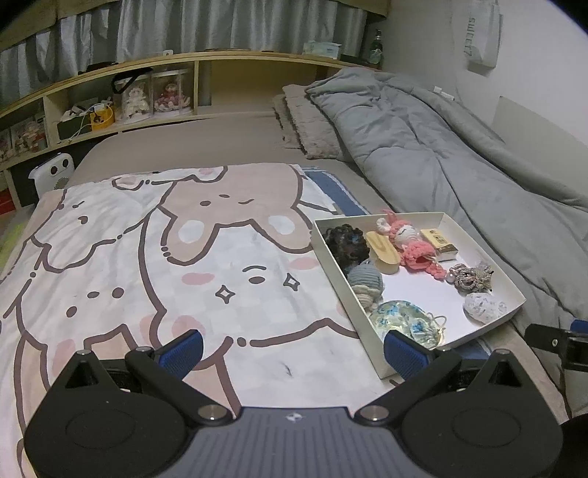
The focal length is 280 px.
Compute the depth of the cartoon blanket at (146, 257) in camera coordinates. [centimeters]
approximately 40.2 centimeters
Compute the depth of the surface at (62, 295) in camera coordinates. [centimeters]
approximately 31.1 centimeters
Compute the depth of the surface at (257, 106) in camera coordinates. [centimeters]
approximately 115.9 centimeters
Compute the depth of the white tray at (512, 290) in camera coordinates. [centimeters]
approximately 37.8 centimeters
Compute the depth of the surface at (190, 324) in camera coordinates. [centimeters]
approximately 32.8 centimeters
